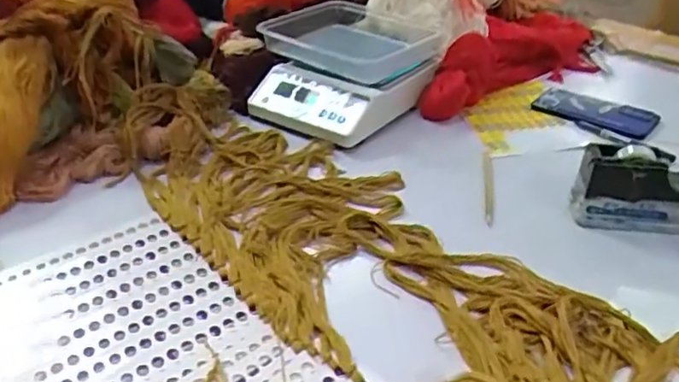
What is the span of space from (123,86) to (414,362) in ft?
1.700

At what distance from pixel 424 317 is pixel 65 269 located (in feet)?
1.258

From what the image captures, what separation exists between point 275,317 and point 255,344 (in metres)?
0.033

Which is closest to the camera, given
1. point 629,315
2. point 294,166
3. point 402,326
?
point 629,315

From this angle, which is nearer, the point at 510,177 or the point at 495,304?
the point at 495,304

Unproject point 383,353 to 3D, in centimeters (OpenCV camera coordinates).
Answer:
(5.1, 18.8, 67.5)

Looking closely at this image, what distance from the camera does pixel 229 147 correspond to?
2.587 feet

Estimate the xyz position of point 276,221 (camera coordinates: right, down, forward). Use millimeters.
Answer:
(-69, 34, 641)

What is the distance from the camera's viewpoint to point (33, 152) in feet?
2.344

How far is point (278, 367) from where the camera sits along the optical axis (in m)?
0.483

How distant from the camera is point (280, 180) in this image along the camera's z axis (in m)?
0.714

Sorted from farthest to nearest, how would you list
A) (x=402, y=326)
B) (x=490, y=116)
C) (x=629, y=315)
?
1. (x=490, y=116)
2. (x=402, y=326)
3. (x=629, y=315)

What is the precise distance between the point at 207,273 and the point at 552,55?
0.668 m

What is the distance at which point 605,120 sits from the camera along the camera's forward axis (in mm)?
798

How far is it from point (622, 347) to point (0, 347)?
0.548m

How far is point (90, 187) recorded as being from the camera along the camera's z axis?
2.429ft

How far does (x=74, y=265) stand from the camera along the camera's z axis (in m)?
0.610

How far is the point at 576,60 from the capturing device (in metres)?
0.964

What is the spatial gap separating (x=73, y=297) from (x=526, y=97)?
0.664 metres

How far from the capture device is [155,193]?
0.708m

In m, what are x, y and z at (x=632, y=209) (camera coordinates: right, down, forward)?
(0.306, 0.020, 0.607)

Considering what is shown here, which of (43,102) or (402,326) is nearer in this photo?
(402,326)

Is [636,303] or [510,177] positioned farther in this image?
[510,177]
